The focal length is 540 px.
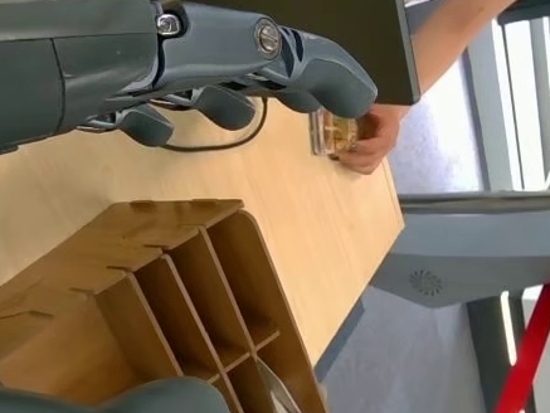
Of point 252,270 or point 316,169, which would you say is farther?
point 316,169

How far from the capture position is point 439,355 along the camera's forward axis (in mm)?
2633

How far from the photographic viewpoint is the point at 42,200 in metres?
0.320

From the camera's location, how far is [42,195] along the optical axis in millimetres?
320

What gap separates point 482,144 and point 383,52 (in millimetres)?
3056

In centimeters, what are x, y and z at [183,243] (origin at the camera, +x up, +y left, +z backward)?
(-2.0, 4.9, -28.2)

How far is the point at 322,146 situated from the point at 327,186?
0.045m

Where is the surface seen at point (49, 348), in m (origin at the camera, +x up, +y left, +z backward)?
(-0.079, 0.126, -0.290)

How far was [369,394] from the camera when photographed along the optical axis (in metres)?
2.027

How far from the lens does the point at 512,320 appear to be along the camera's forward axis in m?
2.964

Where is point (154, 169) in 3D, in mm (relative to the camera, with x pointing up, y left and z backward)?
(27, 90, -397)

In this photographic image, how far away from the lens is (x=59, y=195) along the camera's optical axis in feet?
1.086

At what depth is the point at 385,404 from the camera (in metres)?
2.132

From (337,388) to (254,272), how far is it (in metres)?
1.637

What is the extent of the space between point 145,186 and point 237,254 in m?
0.113

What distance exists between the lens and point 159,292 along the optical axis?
0.294 m

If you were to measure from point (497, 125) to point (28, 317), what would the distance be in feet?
10.210

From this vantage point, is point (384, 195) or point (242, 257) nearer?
point (242, 257)

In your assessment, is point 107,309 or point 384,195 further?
point 384,195

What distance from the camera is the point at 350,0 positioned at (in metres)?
0.278

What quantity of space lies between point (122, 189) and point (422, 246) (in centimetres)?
107.3
